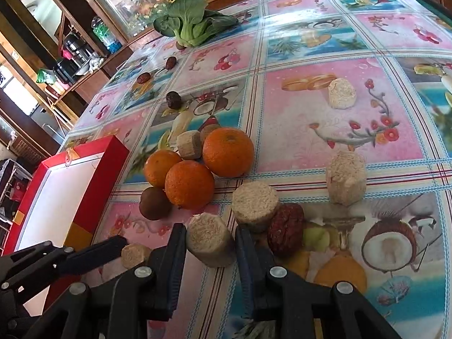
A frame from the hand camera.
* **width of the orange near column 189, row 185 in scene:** 3 cm
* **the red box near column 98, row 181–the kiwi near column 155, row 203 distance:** 9 cm
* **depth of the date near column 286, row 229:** 11 cm
